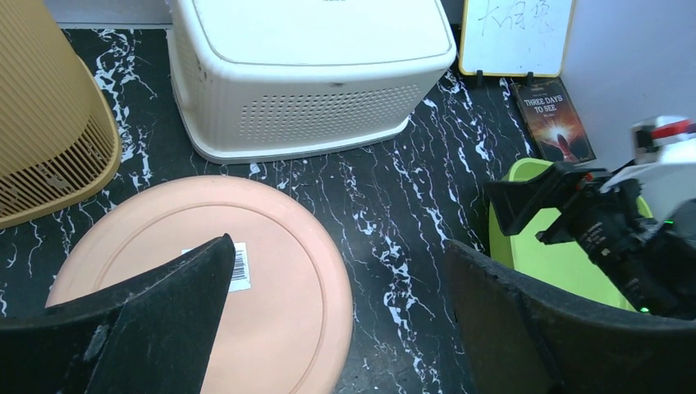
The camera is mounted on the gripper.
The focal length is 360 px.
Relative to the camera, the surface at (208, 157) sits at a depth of 0.498 meters.
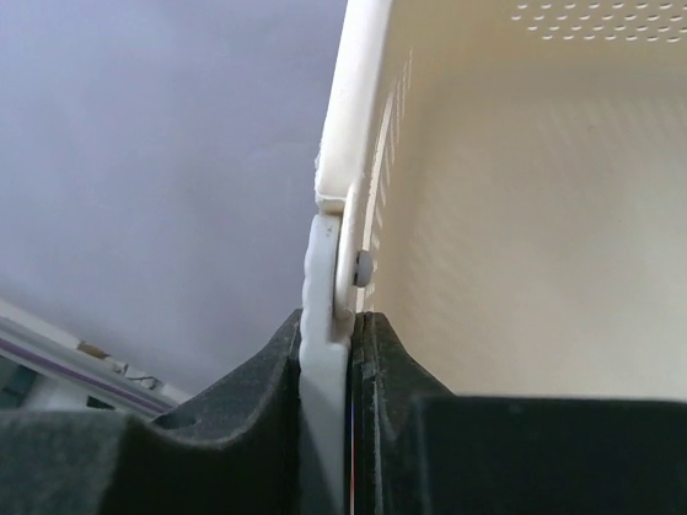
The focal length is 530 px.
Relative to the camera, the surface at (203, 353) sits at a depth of 0.740 meters.
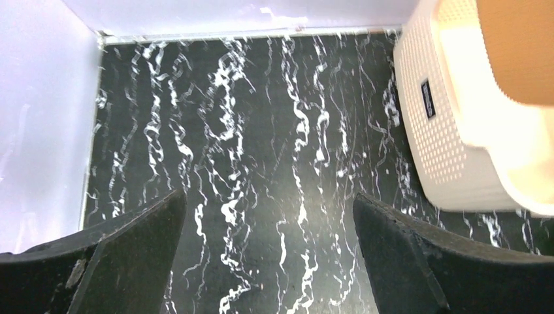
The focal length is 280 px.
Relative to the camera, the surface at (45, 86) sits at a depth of 0.460 meters.
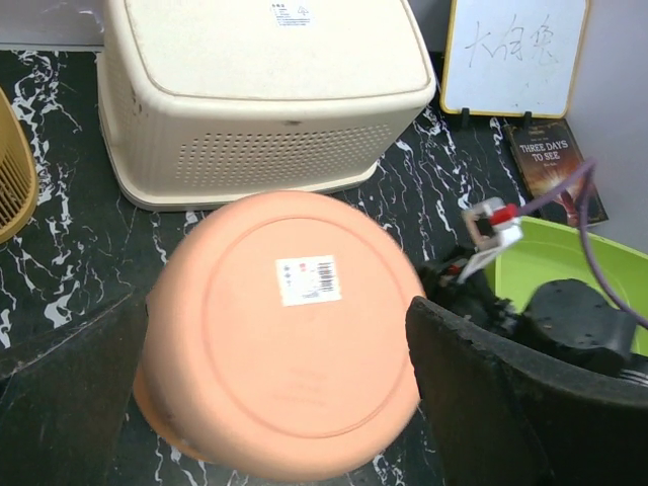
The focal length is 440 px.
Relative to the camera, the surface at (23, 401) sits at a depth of 0.073 meters.
